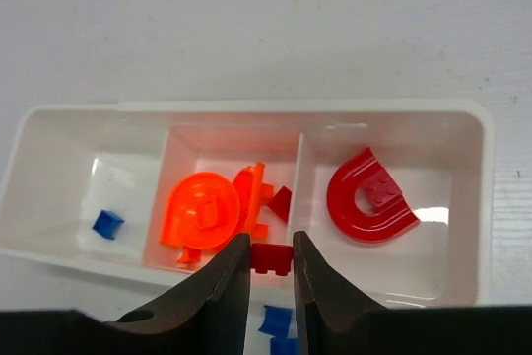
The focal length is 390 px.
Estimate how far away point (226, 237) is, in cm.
23.2
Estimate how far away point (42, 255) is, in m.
0.23
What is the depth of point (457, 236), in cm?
20.0
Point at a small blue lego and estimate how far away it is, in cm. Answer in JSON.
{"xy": [107, 224], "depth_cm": 27.8}
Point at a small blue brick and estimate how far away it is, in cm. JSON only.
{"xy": [278, 318], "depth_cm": 22.8}
